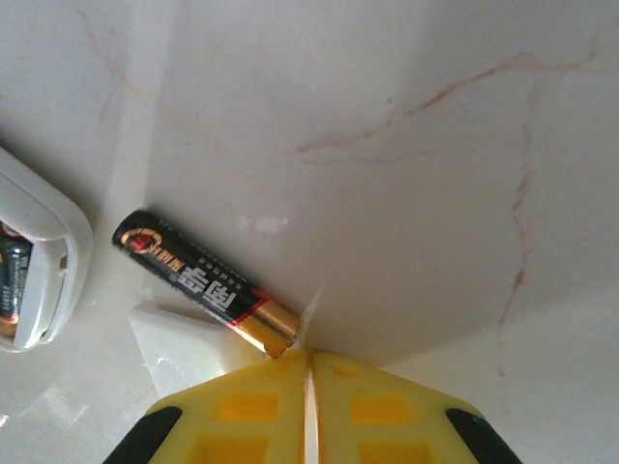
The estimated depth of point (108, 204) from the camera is 8.7cm.
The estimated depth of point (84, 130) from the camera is 7.9cm.
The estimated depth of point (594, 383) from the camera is 7.1cm.
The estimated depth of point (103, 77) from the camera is 7.2cm.
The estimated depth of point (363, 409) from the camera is 7.0cm.
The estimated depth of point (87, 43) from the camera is 6.9cm.
